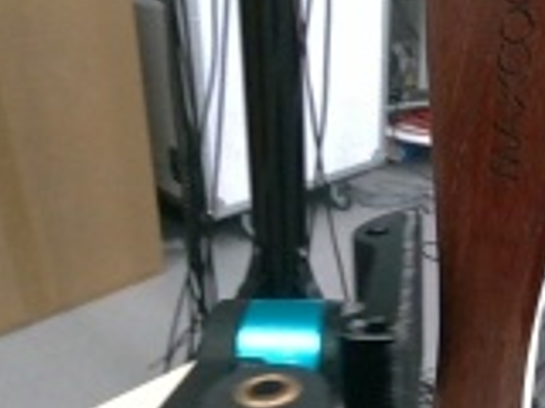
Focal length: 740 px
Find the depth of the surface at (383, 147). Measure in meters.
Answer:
About 2.679m.
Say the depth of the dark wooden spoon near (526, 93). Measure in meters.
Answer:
About 0.079m.
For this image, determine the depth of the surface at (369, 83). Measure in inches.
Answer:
About 96.1in.
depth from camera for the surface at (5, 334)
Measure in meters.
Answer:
About 1.874m.
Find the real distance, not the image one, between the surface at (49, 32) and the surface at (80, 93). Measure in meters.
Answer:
About 0.148m.
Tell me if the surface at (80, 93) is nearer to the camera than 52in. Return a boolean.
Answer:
False
